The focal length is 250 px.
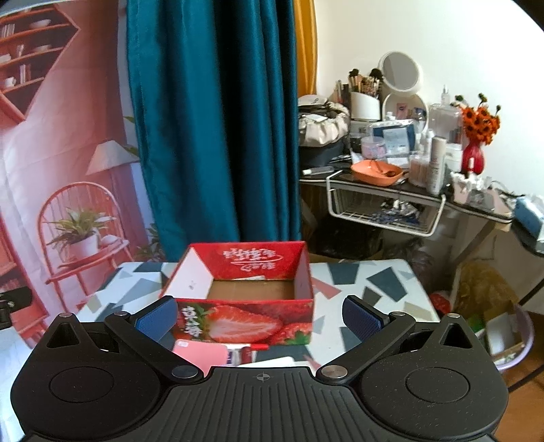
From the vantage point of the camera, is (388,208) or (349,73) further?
(349,73)

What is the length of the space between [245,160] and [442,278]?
3.633 feet

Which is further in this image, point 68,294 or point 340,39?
point 68,294

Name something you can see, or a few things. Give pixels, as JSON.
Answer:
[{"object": "box", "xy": [243, 294]}]

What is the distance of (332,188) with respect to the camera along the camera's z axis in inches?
29.04

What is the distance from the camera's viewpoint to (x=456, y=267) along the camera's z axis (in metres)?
0.866

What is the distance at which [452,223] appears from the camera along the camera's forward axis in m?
0.958

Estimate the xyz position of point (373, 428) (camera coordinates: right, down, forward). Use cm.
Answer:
(2.3, 3.8, 3.6)

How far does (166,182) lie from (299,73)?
69.3 cm

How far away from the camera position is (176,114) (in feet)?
1.773

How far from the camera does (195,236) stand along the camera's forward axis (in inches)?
30.10

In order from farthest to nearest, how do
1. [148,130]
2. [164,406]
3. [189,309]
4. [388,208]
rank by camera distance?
[388,208] → [148,130] → [189,309] → [164,406]

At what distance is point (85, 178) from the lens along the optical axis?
0.874 meters

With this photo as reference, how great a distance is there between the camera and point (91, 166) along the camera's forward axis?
88.5 centimetres

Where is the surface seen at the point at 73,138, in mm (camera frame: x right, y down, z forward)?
(-767, -408, 778)

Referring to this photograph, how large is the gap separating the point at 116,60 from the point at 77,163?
1.632 ft

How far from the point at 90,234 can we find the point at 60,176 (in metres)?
0.297

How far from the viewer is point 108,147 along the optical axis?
92.2 centimetres
